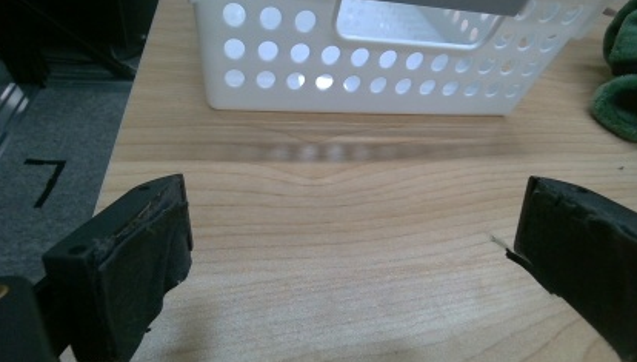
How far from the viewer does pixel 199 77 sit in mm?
194

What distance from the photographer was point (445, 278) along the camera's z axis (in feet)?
0.436

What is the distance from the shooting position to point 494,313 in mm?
127

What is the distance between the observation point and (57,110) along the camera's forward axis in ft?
3.567

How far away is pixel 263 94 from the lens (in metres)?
0.172

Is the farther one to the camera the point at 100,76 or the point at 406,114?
the point at 100,76

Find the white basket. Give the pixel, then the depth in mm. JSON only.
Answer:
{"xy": [377, 67], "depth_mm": 170}

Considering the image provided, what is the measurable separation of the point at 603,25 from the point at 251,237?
527 millimetres

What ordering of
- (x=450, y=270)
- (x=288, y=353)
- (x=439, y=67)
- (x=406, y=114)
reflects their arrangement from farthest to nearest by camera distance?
1. (x=406, y=114)
2. (x=439, y=67)
3. (x=450, y=270)
4. (x=288, y=353)

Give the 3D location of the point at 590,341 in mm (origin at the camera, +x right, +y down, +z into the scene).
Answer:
(103, 61, 126)

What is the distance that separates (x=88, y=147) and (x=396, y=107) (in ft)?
3.638

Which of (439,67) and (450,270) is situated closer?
(450,270)

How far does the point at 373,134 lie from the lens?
0.186 meters

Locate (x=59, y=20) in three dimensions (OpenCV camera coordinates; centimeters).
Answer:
(-82.4, -50.9, 105.6)

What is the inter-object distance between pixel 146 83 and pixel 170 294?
4.93 inches

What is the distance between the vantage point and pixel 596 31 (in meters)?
0.393

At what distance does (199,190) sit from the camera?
0.463 ft

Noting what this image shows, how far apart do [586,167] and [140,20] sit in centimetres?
142.8
